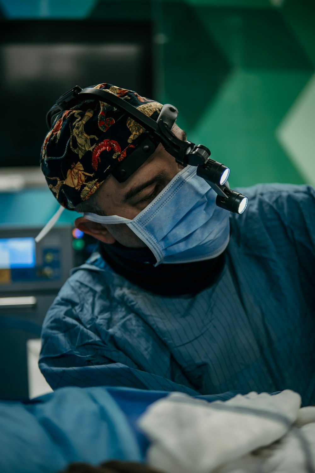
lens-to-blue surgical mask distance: 32.7 inches
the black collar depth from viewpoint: 33.9 inches
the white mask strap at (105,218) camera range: 33.4 inches
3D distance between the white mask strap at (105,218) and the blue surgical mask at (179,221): 3.7 inches
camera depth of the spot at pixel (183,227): 32.6 inches
